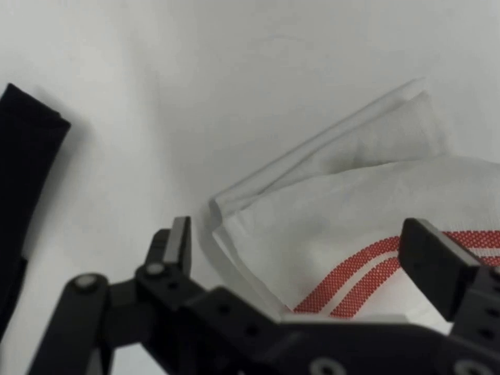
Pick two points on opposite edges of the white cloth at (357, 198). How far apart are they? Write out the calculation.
Actual size ≈ 12.6 cm
Edge pixels: (319, 134), (424, 311)
Size in pixels = √((424 - 319)² + (311 - 134)²) = 206 px
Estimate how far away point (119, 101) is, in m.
0.230
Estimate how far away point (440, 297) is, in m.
0.133
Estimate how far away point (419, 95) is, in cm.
21.7
